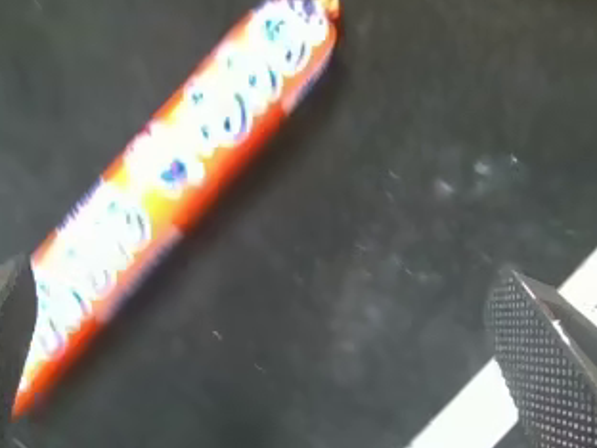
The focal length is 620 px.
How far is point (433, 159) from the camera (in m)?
0.198
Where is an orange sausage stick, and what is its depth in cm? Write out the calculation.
Location: (224, 113)
Edges: (121, 157), (193, 220)
Span in the image = sqrt((193 - 121)**2 + (220 - 157)**2) = 96 px
Actual span ~ 2.9 cm
Distance = focal length * actual span / span in the image = 620 * 2.9 / 96 = 18.7 cm
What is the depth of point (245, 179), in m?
0.208
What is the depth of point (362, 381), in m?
0.210
